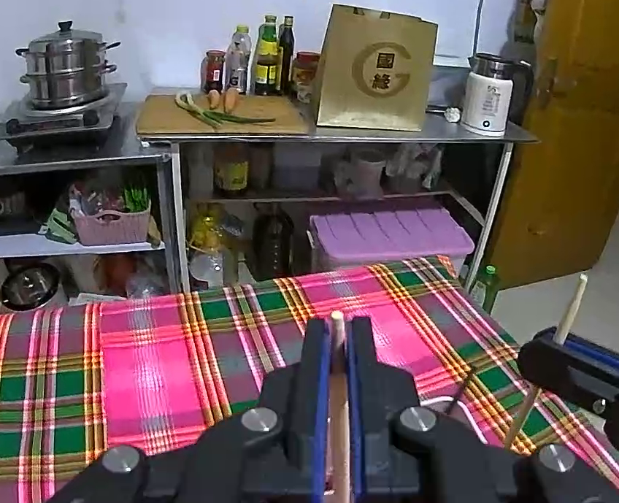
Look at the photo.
- Camera-to-spot at pixel [553, 186] range?
- Its depth is about 154 centimeters.
- In this picture, how far from the camera is the spot at pixel [283, 474]?
- 7 centimeters from the camera.
- Which is farther out, the spot at pixel [556, 85] or the spot at pixel [297, 382]?
- The more distant is the spot at pixel [556, 85].
- Distance of the spot at pixel [247, 212] from the lens?
- The spot at pixel [247, 212] sits about 163 centimeters away.
- Depth reading at the spot at pixel [301, 382]?
- 9 centimeters.
- the spot at pixel [208, 260] further than 60 centimeters from cam
Yes or no?
- Yes
- The spot at pixel [556, 85] and the spot at pixel [297, 382]: distance?
- About 157 centimeters, straight-line.
